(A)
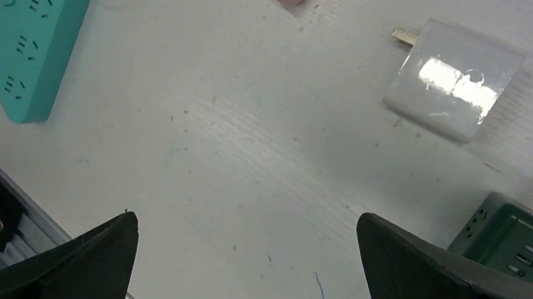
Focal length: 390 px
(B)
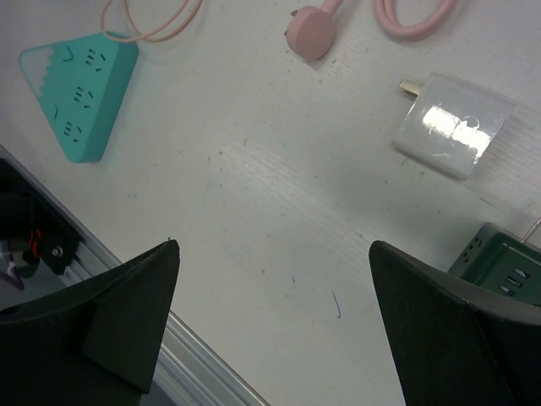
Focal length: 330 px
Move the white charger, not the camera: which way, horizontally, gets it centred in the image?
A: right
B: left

B

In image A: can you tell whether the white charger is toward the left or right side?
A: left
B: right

B

